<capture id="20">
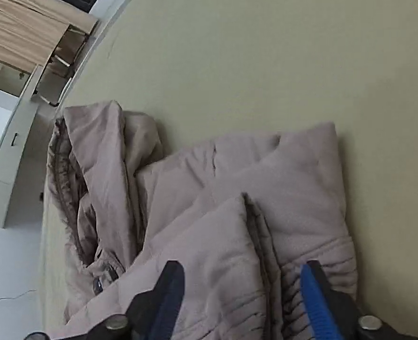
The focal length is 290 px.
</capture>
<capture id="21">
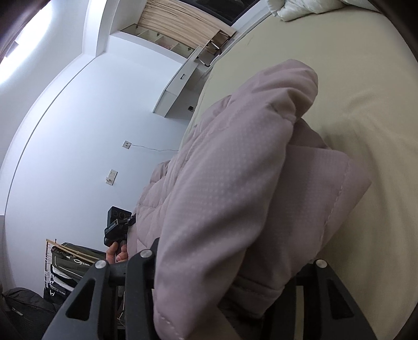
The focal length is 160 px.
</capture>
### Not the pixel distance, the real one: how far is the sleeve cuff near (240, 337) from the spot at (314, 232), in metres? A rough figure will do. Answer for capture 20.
Approx. 0.06 metres.

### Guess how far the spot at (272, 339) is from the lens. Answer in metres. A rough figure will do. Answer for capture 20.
Approx. 0.12 metres.

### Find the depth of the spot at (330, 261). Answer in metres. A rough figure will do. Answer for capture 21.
Approx. 0.10 metres.

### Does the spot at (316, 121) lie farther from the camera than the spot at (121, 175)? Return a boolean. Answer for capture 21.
False

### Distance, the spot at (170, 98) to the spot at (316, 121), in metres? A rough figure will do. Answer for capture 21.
Approx. 1.91 metres.

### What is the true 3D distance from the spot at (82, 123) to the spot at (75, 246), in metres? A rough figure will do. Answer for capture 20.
Approx. 0.16 metres.

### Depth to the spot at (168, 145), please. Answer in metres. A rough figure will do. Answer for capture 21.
Approx. 2.03 metres.

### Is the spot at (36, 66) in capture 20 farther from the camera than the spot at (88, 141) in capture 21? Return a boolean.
True

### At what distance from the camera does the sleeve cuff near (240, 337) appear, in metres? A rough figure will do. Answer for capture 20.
Approx. 0.12 metres.

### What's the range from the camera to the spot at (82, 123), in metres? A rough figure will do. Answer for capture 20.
Approx. 0.35 metres.

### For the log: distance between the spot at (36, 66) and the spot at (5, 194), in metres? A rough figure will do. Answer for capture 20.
Approx. 1.43 metres.

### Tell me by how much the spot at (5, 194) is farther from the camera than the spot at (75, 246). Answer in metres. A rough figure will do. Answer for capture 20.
Approx. 1.16 metres.

